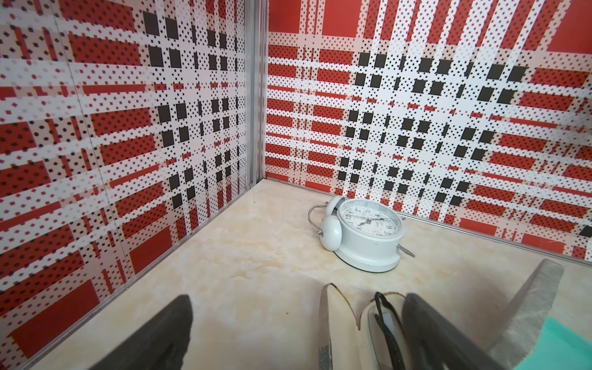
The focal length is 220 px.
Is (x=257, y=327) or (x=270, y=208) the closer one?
(x=257, y=327)

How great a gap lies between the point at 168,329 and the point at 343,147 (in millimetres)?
469

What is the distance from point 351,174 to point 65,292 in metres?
0.50

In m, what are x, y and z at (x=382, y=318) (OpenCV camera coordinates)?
(0.090, 0.131, 0.229)

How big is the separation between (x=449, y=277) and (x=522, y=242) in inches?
11.02

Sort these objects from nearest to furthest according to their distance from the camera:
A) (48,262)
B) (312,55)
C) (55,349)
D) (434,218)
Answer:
(55,349), (48,262), (312,55), (434,218)

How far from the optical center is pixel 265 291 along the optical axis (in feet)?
0.89

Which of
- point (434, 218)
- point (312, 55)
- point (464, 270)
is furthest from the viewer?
point (434, 218)

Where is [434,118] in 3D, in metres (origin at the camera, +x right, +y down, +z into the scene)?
(0.272, -0.122, 0.425)

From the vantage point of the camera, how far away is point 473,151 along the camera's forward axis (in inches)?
16.80

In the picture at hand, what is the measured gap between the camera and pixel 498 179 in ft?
1.42

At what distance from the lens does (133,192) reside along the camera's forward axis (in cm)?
28.7

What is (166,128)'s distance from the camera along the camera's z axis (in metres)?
0.31

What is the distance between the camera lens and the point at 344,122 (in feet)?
1.57

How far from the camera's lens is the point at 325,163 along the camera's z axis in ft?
1.74

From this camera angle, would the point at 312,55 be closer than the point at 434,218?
Yes

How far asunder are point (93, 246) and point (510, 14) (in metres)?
0.66

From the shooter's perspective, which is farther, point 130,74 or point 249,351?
point 130,74

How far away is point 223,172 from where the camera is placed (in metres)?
0.47

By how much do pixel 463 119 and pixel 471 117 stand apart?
0.01 metres

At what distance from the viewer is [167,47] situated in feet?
0.94

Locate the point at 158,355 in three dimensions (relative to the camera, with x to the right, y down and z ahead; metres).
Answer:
(-0.048, 0.055, 0.076)

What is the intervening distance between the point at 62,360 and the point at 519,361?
1.222 feet
